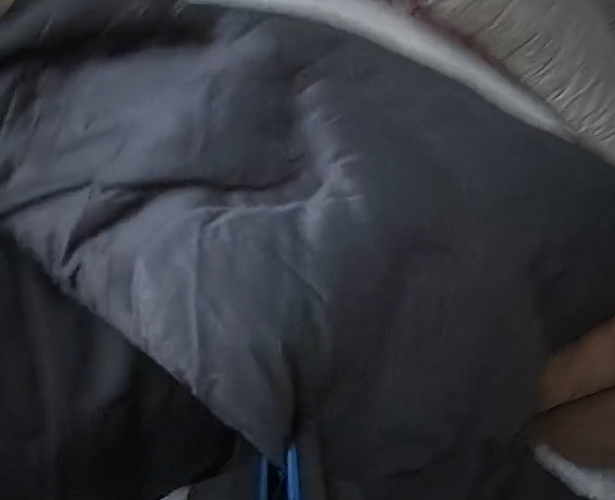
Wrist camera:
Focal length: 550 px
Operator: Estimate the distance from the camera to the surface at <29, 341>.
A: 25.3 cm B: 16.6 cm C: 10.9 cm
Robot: C: 10.9 cm
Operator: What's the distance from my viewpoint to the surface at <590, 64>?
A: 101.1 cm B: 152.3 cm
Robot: A: 101.1 cm
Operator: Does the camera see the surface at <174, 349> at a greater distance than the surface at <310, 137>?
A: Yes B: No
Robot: B: No
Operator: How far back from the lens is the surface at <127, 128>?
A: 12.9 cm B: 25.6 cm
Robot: A: 12.9 cm
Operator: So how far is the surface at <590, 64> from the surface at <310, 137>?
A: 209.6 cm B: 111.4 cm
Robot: B: 111.4 cm
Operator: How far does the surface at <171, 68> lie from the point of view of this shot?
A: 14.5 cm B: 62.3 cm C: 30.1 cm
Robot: A: 14.5 cm
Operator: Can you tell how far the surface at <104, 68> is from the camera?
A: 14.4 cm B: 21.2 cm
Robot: A: 14.4 cm
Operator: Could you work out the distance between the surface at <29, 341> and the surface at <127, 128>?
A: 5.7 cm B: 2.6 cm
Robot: A: 5.7 cm
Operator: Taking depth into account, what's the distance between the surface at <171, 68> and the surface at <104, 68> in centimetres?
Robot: 1.9 cm
